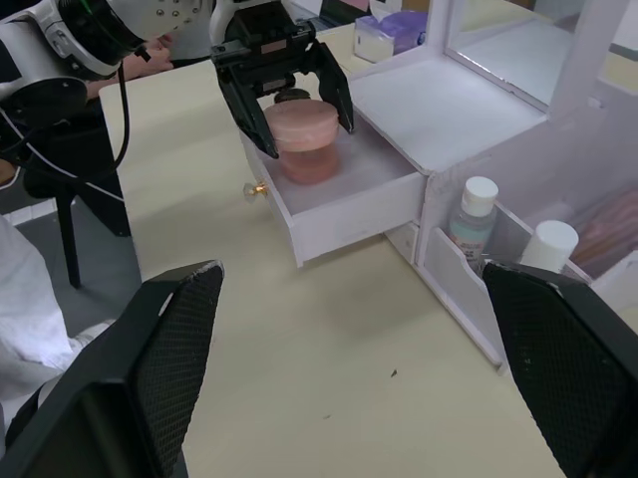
**Question:** The point at (381, 69) closer than 30 inches to the lens?
**Answer:** Yep

**Question:** Estimate depth: the point at (368, 250).
**Answer:** 15.3 inches

**Question:** How much distance separates the camera from the point at (221, 14)?
**Answer:** 11.0 inches

**Question:** Tell me the distance from the viewpoint to the point at (412, 177).
**Answer:** 11.4 inches

**Question:** Find the depth of the point at (489, 364).
**Answer:** 12.0 inches

